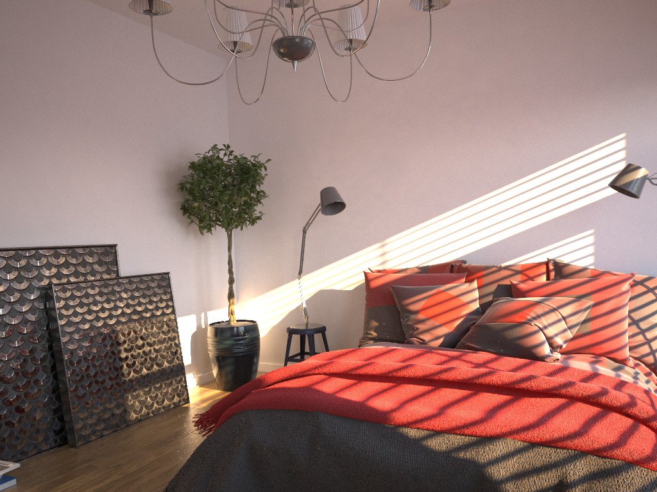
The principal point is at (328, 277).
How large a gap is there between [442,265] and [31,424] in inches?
115

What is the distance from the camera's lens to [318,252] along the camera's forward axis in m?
4.97

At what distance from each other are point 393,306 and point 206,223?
5.64 feet

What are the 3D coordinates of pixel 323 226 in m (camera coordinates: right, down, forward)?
(-0.05, -0.44, 4.93)

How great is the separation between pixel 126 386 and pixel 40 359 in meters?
0.62

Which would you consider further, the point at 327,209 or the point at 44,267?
the point at 327,209

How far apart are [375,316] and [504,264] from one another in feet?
3.60

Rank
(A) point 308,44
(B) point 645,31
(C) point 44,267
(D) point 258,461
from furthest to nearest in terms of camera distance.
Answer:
(B) point 645,31 > (C) point 44,267 > (D) point 258,461 > (A) point 308,44

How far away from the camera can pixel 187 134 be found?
480 cm

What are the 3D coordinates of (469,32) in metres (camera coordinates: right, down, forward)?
(1.05, -1.83, 4.25)

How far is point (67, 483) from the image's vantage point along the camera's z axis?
297cm

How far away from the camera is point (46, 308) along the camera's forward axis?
3.50 meters

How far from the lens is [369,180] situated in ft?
15.4

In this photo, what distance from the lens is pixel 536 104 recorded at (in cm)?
408

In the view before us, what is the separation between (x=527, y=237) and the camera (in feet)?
13.7

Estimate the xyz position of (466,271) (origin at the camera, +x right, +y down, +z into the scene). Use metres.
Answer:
(1.00, -0.04, 4.12)

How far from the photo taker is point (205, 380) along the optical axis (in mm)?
4984

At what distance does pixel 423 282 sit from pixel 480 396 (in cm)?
168

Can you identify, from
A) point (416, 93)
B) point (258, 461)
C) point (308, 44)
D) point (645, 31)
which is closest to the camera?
point (308, 44)

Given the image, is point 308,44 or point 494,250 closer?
point 308,44

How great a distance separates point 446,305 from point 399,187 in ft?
4.18

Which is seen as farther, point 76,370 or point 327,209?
point 327,209

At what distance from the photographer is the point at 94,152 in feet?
12.9
